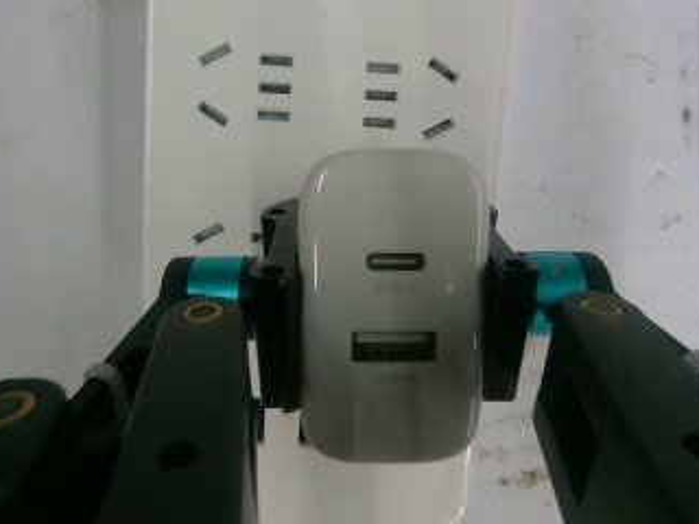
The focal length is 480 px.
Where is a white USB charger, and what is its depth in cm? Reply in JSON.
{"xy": [392, 298], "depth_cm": 6.5}
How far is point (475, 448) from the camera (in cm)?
15.4
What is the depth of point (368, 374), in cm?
6.6
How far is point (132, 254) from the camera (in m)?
0.145
